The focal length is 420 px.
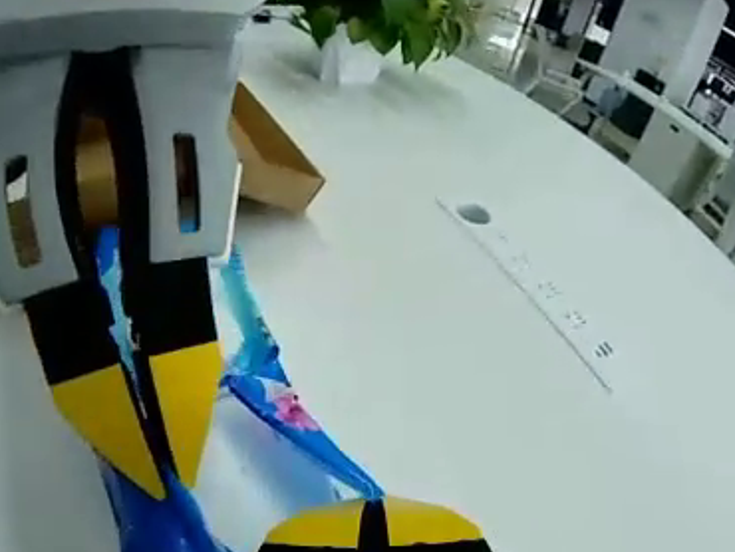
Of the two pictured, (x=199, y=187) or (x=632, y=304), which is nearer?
(x=199, y=187)

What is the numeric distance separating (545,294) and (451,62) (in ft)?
3.11

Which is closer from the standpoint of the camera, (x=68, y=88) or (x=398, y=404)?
(x=68, y=88)

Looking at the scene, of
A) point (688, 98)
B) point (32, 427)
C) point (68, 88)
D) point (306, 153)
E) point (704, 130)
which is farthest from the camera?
point (688, 98)

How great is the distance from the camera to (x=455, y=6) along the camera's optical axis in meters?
0.62

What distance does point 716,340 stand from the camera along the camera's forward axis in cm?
40.4

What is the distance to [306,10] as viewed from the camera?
0.63 meters

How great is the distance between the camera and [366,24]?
60.1cm

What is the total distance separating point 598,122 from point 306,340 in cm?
437.8

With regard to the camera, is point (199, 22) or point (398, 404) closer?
point (199, 22)

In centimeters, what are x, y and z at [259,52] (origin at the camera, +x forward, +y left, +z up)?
(86.3, 25.2, 53.1)

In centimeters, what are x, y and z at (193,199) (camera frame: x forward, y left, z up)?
(10.4, 4.6, 2.1)

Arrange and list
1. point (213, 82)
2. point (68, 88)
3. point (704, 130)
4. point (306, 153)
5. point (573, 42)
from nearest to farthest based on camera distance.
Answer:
point (68, 88) < point (213, 82) < point (306, 153) < point (704, 130) < point (573, 42)

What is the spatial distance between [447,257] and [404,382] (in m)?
0.16

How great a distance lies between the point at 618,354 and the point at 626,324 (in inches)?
2.12

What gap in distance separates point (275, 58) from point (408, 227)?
648 mm

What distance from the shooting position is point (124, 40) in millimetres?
76

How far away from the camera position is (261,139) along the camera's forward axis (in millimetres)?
456

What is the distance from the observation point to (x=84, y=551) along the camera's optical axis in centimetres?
15.7

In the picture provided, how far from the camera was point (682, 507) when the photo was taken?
23.3 centimetres

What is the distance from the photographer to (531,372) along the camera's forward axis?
1.026 ft

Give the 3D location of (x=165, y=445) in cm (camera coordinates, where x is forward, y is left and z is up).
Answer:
(10.0, 5.7, -4.6)

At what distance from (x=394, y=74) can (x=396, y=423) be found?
0.82 m
